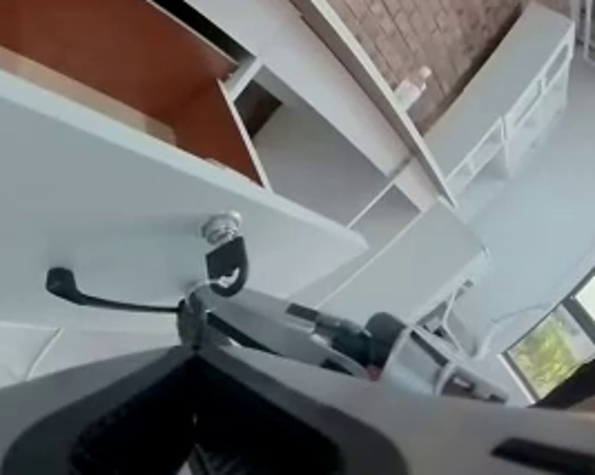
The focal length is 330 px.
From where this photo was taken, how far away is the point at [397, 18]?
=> 1.172 metres
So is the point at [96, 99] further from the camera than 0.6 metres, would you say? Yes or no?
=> no
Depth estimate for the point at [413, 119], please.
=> 1.715 metres
